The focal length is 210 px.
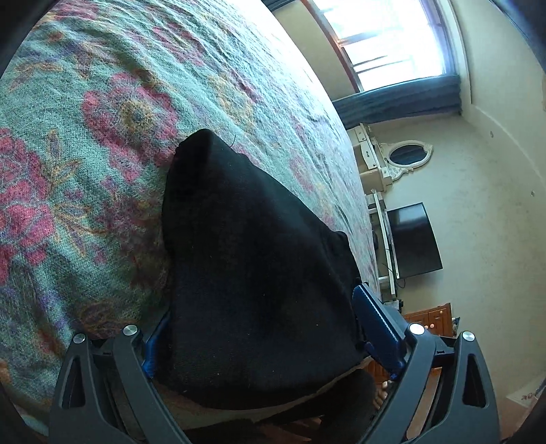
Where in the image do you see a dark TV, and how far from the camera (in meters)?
(413, 239), 1.844 meters

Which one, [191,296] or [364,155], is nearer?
[191,296]

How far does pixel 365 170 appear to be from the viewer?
2.43 m

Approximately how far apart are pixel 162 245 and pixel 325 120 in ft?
2.54

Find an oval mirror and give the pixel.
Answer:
(406, 157)

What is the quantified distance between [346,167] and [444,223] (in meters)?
2.06

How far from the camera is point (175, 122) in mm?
116

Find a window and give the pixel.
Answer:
(392, 38)

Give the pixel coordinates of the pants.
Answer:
[253, 273]

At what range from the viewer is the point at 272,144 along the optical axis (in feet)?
0.77

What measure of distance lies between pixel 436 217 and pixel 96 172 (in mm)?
2804

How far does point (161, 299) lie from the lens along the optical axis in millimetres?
87

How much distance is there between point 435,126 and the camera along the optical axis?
240.7 cm

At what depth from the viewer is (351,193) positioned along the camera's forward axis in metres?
0.74

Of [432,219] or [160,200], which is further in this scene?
[432,219]

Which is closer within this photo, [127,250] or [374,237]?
[127,250]

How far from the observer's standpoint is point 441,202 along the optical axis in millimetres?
1991

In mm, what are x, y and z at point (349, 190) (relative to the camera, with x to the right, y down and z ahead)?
(274, -134, 704)

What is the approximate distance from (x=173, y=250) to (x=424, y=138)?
3738 millimetres

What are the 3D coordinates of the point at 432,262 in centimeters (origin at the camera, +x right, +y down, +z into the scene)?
(156.3, 33.2, 159.3)

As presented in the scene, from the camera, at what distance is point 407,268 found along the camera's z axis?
1.73 m
